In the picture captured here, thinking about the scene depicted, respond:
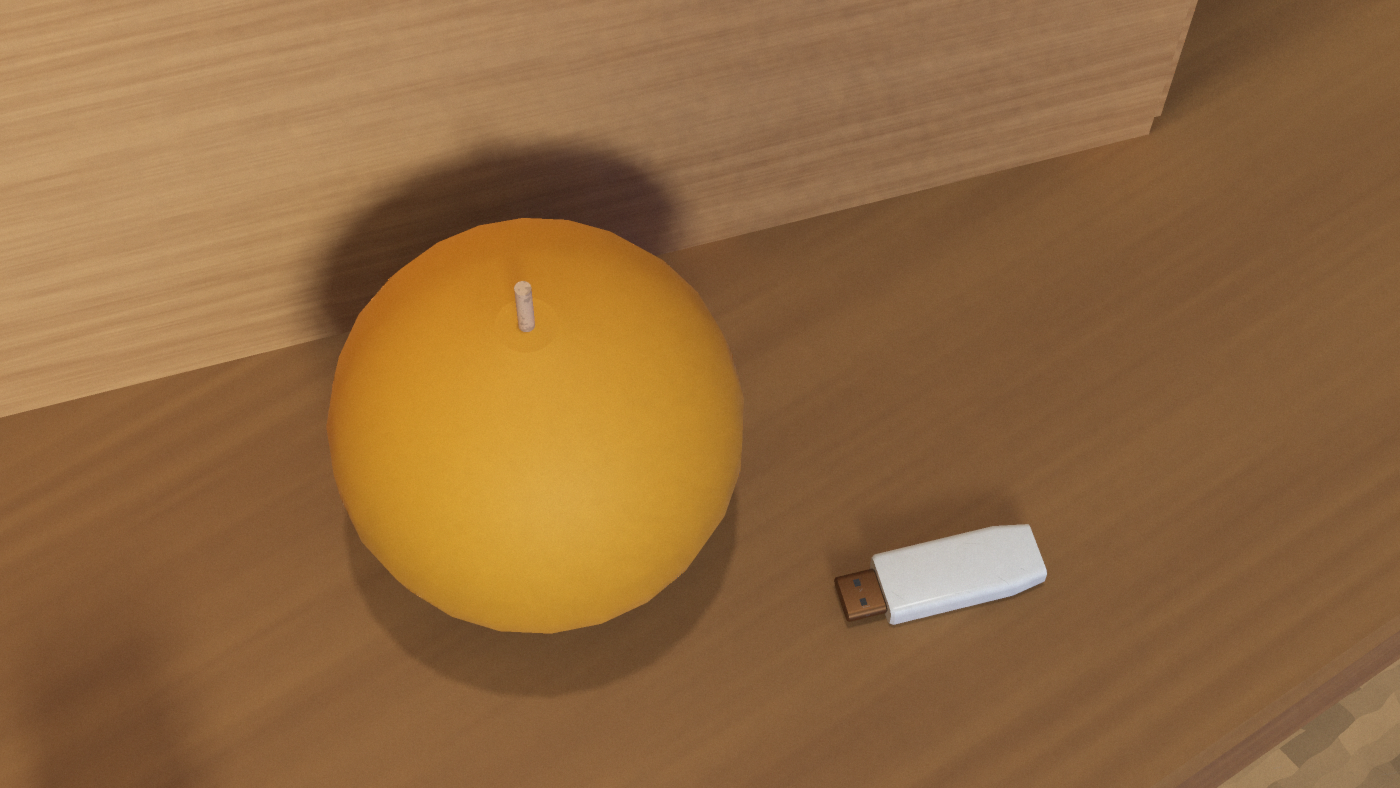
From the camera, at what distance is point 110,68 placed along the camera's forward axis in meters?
0.32

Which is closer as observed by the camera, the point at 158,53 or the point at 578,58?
the point at 158,53

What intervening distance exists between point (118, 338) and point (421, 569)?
0.267 feet

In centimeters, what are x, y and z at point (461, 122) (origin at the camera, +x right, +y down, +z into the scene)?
(-3.9, -4.4, 35.3)

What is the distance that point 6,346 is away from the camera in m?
0.37

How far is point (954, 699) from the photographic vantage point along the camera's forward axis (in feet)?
1.18

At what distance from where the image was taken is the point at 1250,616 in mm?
369

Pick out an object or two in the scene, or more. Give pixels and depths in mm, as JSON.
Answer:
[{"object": "plug", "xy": [943, 575], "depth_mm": 366}]

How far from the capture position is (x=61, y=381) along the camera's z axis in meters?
0.38

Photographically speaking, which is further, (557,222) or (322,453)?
(322,453)

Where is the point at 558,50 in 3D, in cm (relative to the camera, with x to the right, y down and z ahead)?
(-2.2, -5.5, 34.4)

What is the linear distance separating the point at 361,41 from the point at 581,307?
0.172ft

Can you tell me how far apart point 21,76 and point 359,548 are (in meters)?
0.10

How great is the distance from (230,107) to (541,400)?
68mm

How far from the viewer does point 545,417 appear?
0.32m

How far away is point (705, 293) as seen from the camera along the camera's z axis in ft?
1.31

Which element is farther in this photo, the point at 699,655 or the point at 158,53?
the point at 699,655

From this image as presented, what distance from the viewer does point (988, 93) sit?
0.39 meters
